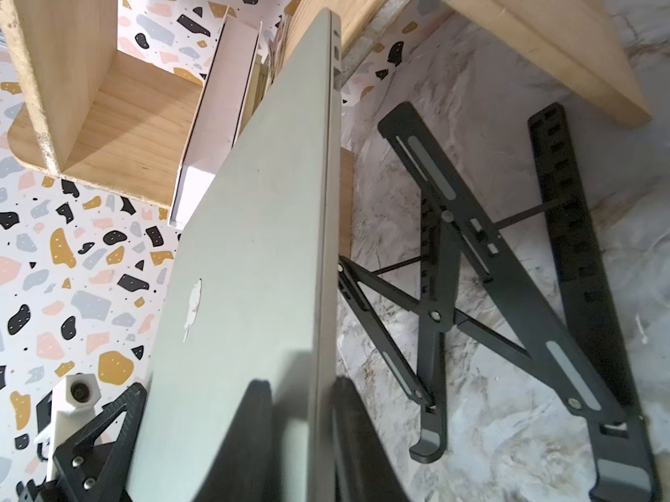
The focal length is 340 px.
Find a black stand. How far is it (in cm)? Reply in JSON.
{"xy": [572, 355], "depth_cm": 20.6}
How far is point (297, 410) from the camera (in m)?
0.084
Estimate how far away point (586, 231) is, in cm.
25.2
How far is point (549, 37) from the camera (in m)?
0.205
